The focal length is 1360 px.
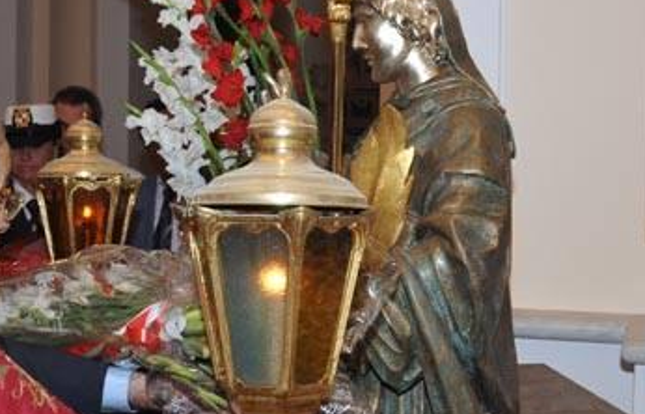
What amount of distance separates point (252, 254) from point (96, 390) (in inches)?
37.5

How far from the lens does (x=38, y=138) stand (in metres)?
5.25

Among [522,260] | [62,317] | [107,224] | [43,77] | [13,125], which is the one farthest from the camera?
[43,77]

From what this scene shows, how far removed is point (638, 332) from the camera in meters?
3.60

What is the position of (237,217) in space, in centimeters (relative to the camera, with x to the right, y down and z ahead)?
(-11, 1, 178)

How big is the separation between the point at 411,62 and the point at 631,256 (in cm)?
146

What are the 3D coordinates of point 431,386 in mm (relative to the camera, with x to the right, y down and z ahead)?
(197, 329, 2551)

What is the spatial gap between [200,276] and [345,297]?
7.8 inches

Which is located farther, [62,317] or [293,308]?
[62,317]

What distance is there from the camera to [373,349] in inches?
101

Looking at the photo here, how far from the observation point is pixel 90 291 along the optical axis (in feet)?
8.14

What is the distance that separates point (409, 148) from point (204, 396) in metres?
0.61

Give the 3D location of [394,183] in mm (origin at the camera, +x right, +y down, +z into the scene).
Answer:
(131, -44, 2548)

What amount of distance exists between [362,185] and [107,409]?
2.23 ft

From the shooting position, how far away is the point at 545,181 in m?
3.92

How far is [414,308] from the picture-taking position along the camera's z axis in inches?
99.8

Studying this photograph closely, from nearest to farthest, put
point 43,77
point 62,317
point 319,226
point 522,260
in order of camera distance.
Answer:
point 319,226 → point 62,317 → point 522,260 → point 43,77

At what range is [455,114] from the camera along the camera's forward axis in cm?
262

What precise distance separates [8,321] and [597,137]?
197 centimetres

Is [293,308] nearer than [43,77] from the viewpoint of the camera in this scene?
Yes

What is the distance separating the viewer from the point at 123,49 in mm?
9503

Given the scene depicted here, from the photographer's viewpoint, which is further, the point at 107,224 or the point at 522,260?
the point at 522,260

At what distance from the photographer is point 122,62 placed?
31.1 ft
